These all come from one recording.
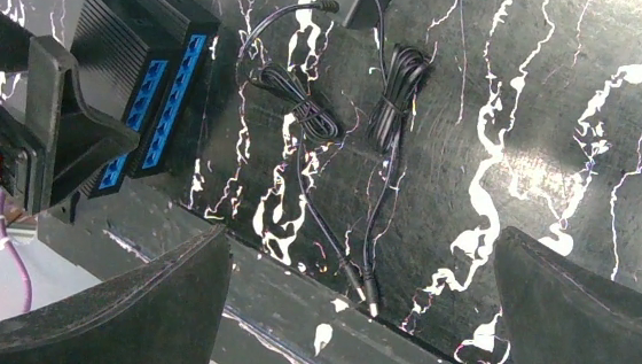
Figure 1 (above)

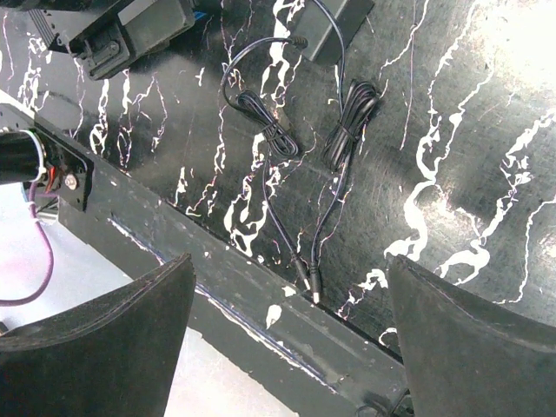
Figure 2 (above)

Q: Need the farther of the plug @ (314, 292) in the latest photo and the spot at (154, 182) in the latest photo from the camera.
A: the spot at (154, 182) in the latest photo
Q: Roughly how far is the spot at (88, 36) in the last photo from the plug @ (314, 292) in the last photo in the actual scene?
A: about 0.249 m
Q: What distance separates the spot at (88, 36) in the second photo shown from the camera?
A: about 0.259 m
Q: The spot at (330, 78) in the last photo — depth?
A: about 0.271 m
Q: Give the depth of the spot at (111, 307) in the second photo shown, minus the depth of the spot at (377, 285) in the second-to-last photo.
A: -0.245 m
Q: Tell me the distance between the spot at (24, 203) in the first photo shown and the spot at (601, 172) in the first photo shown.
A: about 0.304 m
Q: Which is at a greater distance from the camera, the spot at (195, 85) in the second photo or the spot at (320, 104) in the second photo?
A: the spot at (195, 85) in the second photo
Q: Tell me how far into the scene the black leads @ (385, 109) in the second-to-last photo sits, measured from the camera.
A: about 0.283 m
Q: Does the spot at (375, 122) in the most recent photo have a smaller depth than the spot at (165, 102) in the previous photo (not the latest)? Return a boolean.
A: true
